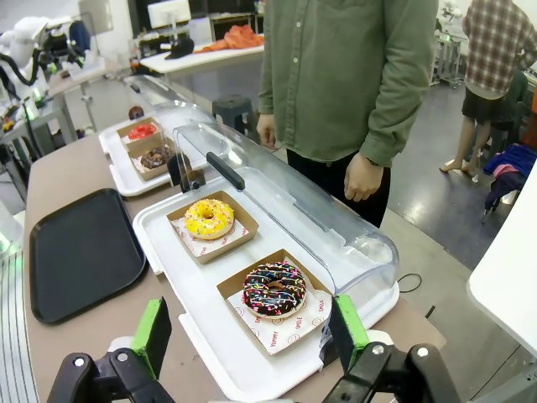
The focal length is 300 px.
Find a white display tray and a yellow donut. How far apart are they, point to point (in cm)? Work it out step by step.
White display tray: pixel (232, 354), depth ≈ 39.4 cm
Yellow donut: pixel (210, 217), depth ≈ 58.0 cm
Difference across the image ≈ 19.8 cm
Depth difference = 58.0 - 39.4 = 18.6 cm
Distance = √(difference across the image² + depth difference²) = √(19.8² + 18.6²) = 27.2 cm
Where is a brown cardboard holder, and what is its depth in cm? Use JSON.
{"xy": [241, 214], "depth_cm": 58.3}
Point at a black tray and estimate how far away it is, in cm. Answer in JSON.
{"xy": [86, 253], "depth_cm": 54.9}
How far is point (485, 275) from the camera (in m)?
0.449
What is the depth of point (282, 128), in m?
0.719
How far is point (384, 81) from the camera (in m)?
0.499
